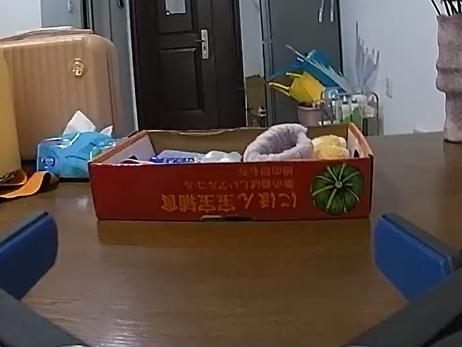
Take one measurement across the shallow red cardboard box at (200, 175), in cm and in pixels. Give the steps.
True size ≈ 32.7 cm
Edges: (90, 179), (372, 171)
Size in pixels = √((372 - 90)² + (179 - 171)²) = 282 px
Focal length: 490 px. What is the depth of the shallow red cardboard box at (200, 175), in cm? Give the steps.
Distance = focal length × true size / size in pixels = 490 × 32.7 / 282 = 56.8 cm
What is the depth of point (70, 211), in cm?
61.2
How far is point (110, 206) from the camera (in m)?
0.571
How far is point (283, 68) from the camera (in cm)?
345.6
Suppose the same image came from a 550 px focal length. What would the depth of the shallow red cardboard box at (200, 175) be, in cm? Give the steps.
Distance = focal length × true size / size in pixels = 550 × 32.7 / 282 = 63.8 cm
